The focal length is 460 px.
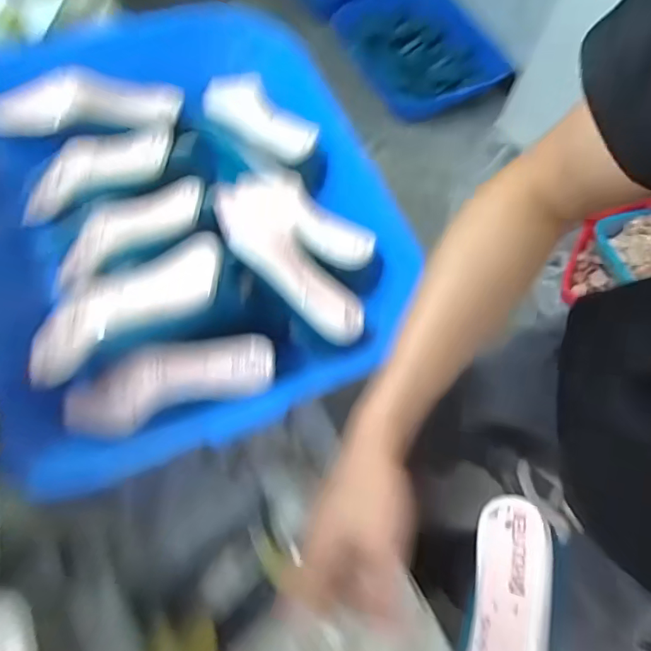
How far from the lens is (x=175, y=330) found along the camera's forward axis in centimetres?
51.1

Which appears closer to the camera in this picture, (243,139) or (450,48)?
(243,139)

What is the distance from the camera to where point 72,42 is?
2.140 ft

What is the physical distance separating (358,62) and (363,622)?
1.57 m

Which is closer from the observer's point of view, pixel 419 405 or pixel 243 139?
pixel 419 405

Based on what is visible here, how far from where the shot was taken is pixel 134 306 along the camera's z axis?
49.2cm

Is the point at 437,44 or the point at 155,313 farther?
the point at 437,44

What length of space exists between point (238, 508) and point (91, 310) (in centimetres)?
30.1

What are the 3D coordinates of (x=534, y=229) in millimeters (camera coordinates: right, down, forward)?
(157, -72, 346)

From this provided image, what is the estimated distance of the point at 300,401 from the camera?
1.669ft

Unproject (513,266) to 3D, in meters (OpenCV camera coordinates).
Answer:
(0.145, -0.045, 0.356)

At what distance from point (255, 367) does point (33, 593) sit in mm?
324

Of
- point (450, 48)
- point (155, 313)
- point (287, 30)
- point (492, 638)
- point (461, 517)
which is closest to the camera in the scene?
point (492, 638)

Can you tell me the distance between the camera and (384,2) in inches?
65.65

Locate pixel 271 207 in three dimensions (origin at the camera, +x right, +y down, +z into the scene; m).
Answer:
(-0.069, -0.151, 0.593)

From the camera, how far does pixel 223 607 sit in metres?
0.52

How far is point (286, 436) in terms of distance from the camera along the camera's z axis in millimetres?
592

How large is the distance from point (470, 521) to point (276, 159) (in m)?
0.83

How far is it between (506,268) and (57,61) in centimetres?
68.1

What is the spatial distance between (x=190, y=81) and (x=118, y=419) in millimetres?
505

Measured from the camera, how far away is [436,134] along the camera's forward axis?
1.62m

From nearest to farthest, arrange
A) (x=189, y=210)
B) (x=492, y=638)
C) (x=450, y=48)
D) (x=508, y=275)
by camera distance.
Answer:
(x=492, y=638) < (x=508, y=275) < (x=189, y=210) < (x=450, y=48)

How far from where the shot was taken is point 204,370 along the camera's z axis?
0.52 meters
